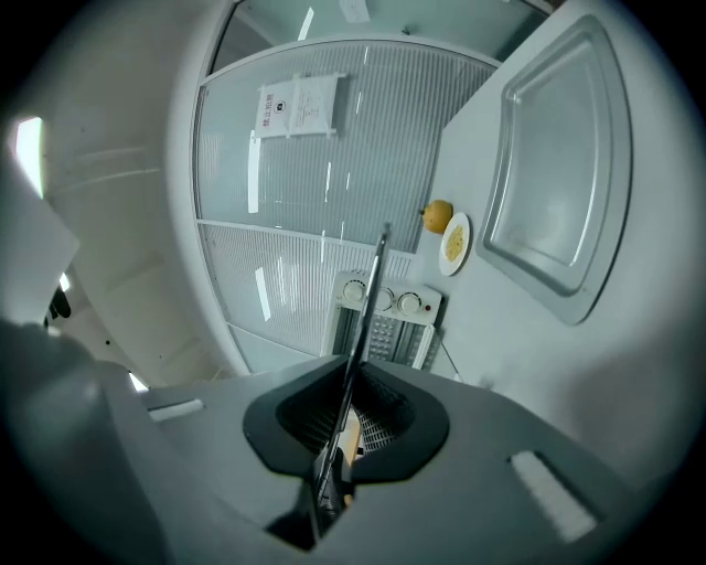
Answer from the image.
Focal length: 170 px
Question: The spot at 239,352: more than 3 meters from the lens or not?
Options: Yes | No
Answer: No

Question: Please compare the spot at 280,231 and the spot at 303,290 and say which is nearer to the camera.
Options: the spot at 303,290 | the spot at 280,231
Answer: the spot at 280,231

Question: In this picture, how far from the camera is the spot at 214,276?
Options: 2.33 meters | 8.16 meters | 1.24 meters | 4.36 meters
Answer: 1.24 meters

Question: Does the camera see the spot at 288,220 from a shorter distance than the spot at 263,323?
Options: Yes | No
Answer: Yes

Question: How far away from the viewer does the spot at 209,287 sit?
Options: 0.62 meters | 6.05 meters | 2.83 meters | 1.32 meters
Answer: 1.32 meters

